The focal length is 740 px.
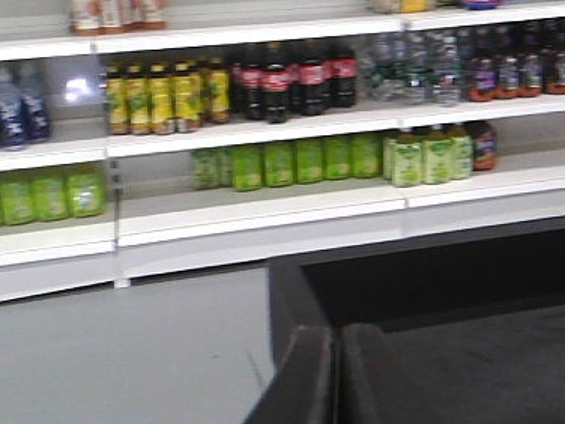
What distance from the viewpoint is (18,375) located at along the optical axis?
183.1 centimetres

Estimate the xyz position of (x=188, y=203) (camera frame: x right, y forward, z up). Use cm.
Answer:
(-29.4, 235.5, 2.6)

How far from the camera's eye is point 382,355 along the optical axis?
0.105m

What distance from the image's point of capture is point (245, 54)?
2.289 metres

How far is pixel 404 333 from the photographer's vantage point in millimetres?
660

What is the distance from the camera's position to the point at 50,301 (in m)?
2.151

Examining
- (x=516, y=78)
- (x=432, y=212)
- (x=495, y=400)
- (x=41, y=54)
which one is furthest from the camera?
(x=432, y=212)

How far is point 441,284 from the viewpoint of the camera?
2.210ft

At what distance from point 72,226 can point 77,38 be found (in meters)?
0.546

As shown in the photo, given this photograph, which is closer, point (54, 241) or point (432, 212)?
point (54, 241)

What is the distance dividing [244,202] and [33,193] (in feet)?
2.011

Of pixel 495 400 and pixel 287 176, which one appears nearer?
pixel 495 400

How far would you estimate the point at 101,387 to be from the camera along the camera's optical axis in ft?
5.765

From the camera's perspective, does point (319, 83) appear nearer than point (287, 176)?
Yes

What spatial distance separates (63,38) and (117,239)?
0.580 m

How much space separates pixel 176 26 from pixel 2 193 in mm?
702

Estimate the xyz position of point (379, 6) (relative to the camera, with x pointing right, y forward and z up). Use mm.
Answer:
(277, 2114, 590)

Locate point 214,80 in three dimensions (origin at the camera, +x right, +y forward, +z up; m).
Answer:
(-0.202, 2.210, 0.389)

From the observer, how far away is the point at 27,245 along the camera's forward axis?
2.149m

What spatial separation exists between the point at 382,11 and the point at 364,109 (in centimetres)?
36.3

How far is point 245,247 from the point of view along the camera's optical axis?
2238 mm

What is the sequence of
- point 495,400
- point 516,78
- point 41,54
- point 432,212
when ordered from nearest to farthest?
1. point 495,400
2. point 41,54
3. point 516,78
4. point 432,212

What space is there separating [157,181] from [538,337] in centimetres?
195.1
